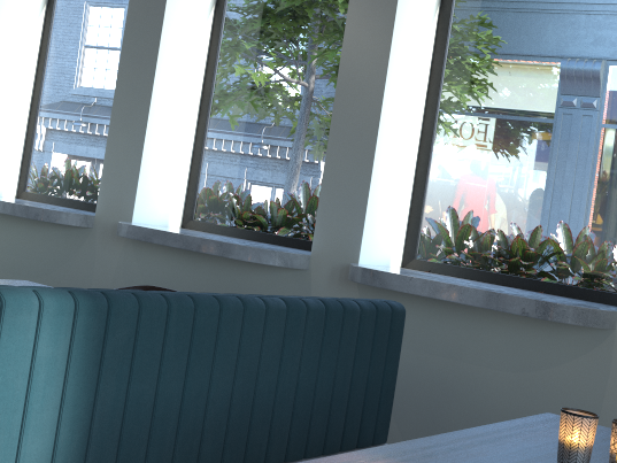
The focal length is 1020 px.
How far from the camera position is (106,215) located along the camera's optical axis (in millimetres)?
6265

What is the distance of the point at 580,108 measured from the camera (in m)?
5.26

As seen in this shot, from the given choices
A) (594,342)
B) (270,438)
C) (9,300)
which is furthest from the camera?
(594,342)

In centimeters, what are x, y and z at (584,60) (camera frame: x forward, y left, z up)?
(526, -139, 87)

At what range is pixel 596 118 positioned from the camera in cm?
521

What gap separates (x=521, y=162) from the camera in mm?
5401

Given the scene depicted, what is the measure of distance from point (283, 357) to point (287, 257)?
2307 mm

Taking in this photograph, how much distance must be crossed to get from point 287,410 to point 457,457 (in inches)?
38.9

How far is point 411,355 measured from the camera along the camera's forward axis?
511 centimetres

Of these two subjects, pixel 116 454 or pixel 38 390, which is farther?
pixel 116 454

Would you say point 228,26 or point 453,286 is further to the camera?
point 228,26

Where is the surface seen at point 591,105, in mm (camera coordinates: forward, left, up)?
(5230, -1407, 636)

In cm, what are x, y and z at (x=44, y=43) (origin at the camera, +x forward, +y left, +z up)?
(737, 196, 140)

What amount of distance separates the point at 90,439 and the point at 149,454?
0.23 metres

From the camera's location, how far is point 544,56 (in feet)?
17.6

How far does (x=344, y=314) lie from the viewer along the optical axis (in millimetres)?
3326

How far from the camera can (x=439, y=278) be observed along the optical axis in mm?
5054

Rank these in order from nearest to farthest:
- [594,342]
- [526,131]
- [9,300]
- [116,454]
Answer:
1. [9,300]
2. [116,454]
3. [594,342]
4. [526,131]

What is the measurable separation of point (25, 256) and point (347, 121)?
253 cm

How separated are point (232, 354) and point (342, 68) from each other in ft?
9.48

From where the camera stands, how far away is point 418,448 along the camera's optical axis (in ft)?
7.26

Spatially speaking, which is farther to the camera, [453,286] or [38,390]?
[453,286]

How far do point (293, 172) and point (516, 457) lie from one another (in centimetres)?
397
